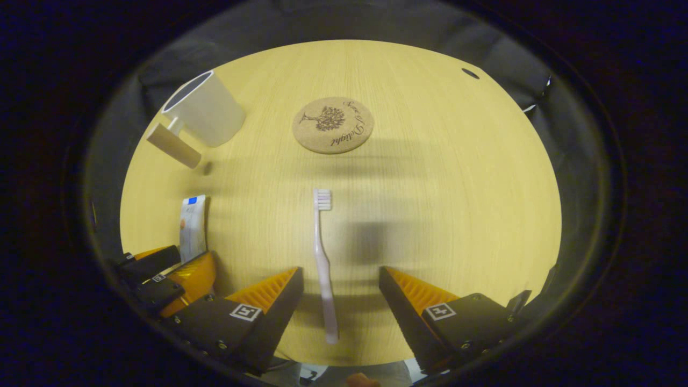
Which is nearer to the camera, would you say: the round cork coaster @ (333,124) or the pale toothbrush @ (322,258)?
pale toothbrush
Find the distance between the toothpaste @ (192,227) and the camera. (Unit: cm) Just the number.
15.9
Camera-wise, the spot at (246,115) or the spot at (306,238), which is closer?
spot at (306,238)
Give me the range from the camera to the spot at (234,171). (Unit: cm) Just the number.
18.9
